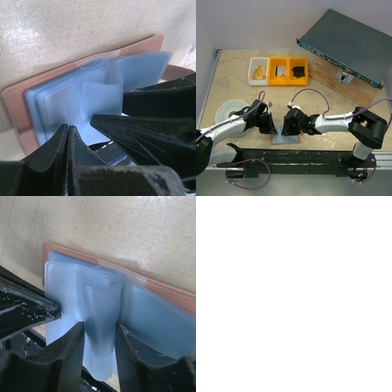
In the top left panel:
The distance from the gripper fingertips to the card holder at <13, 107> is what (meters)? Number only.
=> 0.048
